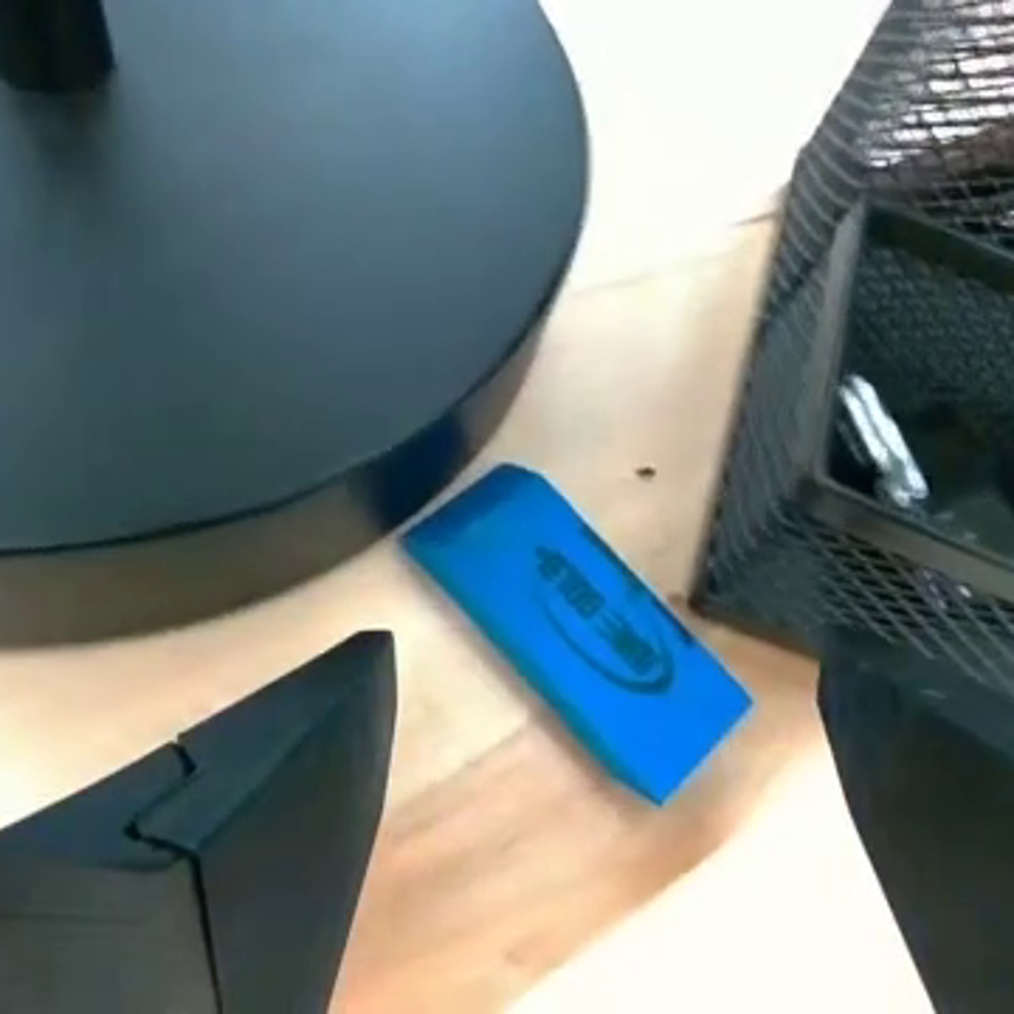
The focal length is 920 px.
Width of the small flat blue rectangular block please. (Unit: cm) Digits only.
2.1
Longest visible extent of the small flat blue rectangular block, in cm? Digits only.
4.8
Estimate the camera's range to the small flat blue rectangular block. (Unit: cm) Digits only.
12.0
